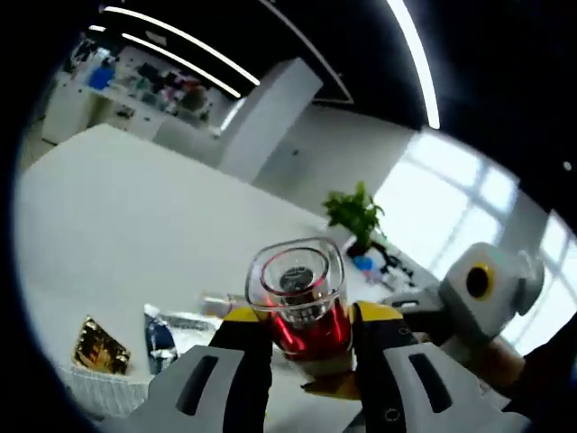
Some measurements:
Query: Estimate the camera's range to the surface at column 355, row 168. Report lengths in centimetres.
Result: 250.4 centimetres, roughly.
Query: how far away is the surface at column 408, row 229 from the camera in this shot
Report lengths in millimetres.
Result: Somewhere near 2018 millimetres.
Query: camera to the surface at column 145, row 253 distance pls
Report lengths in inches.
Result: I'd estimate 8.9 inches.
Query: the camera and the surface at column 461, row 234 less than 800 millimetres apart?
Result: No.
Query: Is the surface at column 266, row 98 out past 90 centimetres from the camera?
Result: Yes.
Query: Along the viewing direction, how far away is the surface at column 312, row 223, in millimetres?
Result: 1263 millimetres.
